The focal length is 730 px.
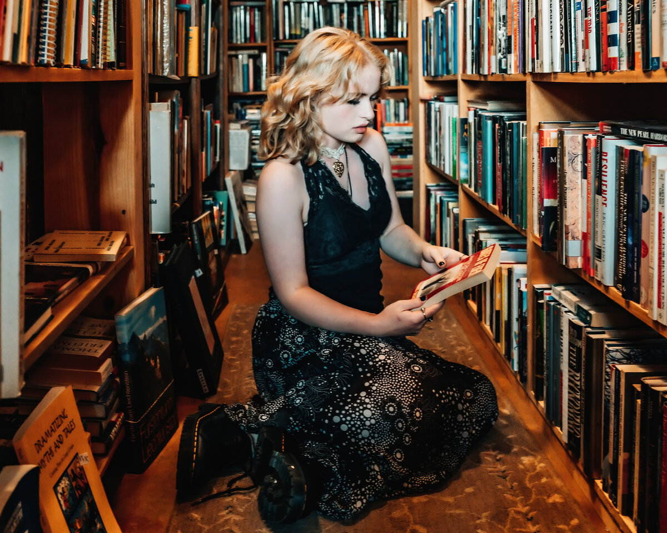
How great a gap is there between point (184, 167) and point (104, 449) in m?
1.38

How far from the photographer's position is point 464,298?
3.01m

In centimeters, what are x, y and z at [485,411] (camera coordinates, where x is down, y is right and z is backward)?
(37, 38, -184)

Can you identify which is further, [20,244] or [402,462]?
[402,462]

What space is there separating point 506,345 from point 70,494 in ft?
4.59

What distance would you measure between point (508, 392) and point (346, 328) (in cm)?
78

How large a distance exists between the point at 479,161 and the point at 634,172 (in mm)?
1372

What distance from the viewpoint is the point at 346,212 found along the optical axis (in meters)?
1.77

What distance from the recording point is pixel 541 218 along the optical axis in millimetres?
1727

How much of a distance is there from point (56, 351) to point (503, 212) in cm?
135

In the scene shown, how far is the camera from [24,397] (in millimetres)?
1481

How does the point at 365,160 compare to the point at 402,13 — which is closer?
the point at 365,160

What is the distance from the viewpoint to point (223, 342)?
2674mm

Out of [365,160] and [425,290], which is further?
[365,160]

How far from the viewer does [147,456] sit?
175cm

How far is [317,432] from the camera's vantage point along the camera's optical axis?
64.5 inches

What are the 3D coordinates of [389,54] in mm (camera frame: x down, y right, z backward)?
(-1543, 410, -5281)

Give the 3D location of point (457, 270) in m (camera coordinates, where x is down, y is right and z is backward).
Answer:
(0.01, 0.27, -1.57)

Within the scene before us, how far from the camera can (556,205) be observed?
1.66 meters

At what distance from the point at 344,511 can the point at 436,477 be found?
25cm

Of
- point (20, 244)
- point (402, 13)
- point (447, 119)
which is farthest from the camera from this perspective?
point (402, 13)

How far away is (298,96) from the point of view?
65.6 inches

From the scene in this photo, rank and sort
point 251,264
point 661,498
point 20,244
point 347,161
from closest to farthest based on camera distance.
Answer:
point 20,244
point 661,498
point 347,161
point 251,264
